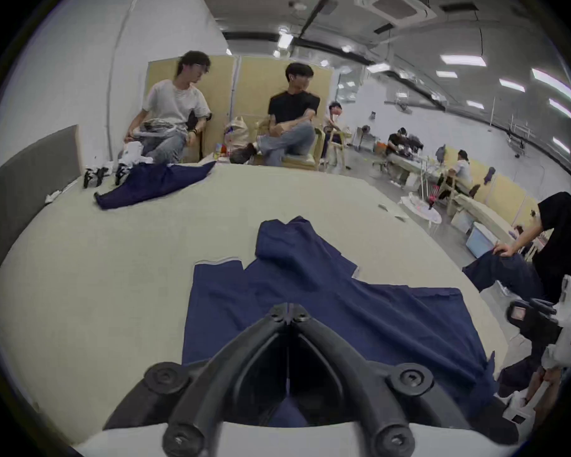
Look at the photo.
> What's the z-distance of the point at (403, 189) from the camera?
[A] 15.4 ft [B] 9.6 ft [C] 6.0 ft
B
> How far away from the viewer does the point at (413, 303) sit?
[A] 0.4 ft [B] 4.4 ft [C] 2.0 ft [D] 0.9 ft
D
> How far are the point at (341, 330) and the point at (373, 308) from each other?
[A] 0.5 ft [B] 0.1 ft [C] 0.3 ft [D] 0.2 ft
C
